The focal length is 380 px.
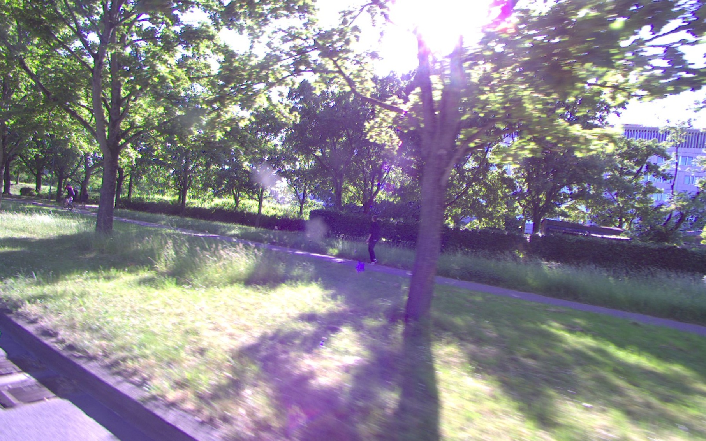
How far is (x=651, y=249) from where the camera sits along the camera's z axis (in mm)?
19823

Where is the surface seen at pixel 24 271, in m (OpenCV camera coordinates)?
(-5.18, 0.77, 6.15)

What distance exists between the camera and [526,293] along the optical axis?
11.8 metres

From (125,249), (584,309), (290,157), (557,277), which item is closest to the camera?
(125,249)

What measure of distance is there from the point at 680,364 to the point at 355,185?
98.1 ft

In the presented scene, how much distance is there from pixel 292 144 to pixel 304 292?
22.0 m

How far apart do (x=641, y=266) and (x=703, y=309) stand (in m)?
11.2

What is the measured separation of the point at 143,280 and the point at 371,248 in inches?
360

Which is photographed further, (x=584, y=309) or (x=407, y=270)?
(x=407, y=270)

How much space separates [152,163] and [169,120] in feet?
59.7

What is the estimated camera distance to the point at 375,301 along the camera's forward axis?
7.07 meters

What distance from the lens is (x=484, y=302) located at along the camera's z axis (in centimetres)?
883

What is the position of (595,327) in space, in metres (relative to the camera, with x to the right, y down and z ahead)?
(4.68, 1.98, 7.24)

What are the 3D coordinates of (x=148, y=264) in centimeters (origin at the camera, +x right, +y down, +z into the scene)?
(-421, 87, 799)

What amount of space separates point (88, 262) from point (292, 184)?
26221 mm

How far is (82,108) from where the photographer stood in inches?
479

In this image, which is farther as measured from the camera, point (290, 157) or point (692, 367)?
point (290, 157)

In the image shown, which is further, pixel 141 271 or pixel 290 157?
pixel 290 157

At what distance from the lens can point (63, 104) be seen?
10.9 metres

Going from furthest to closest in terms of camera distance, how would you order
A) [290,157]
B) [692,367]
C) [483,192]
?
1. [483,192]
2. [290,157]
3. [692,367]

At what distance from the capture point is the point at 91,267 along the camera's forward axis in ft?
23.3

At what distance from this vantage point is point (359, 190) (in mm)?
40952

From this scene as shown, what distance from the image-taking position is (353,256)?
52.4ft
